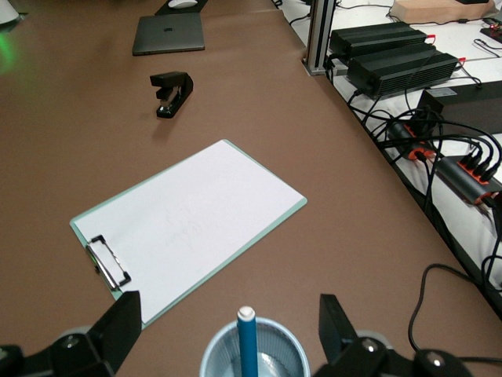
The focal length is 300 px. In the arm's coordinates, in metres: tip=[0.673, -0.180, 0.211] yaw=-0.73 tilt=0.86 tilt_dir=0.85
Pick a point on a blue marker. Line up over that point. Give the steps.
Blue marker: at (247, 343)
Spot straight below the gripper: (242, 362)
Error right in the picture ≈ 0.005 m
Error up in the picture ≈ 0.011 m
Picture right, in the arm's axes = (cos(yaw), sin(yaw)) = (cos(-0.73), sin(-0.73)) = (0.745, -0.667)
Picture up, in the arm's axes = (-sin(yaw), cos(yaw)) = (0.667, 0.745)
Move = error right × picture right + error up × picture up = 0.005 × (0.745, -0.667) + 0.011 × (0.667, 0.745) = (0.011, 0.005) m
Goal = tip + move = (0.673, -0.180) + (0.011, 0.005) = (0.684, -0.175) m
Length of the move = √(0.011² + 0.005²) = 0.012 m
Already lined up (within 0.02 m)? 0.012 < 0.02, so yes
